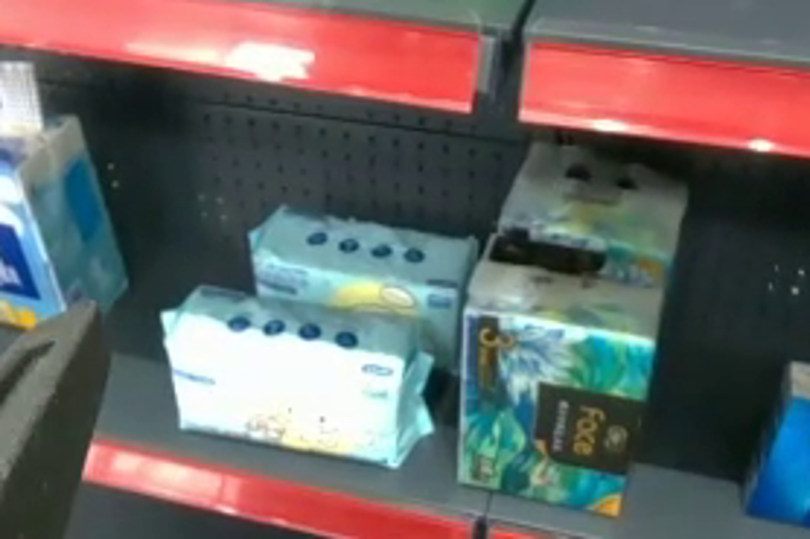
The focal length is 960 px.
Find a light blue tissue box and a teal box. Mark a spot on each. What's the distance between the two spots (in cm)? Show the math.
Light blue tissue box: pixel (301, 374), depth ≈ 72.8 cm
Teal box: pixel (4, 182), depth ≈ 76.6 cm
Gap in the image plane ≈ 28.9 cm
Depth gap = 76.6 − 72.8 = 3.8 cm
Straight-line distance = √(gap in the image plane² + depth gap²) = √(28.9² + 3.8²) = 29.1 cm
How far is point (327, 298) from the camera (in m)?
0.818
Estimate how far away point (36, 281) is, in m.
0.829
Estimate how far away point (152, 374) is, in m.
0.850
